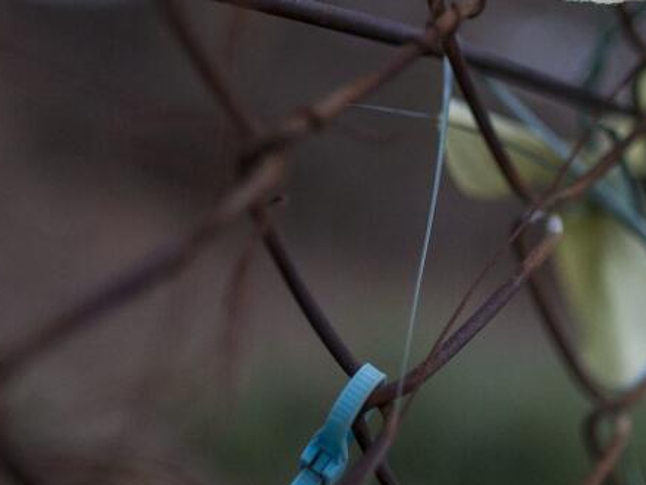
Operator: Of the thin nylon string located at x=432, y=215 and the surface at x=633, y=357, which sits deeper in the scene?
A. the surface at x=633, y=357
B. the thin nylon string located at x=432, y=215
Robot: A.
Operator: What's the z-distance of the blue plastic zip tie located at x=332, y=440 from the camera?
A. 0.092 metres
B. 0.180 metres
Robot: B.
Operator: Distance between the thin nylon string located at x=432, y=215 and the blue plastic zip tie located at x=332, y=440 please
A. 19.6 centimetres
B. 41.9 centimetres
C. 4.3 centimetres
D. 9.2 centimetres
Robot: C.
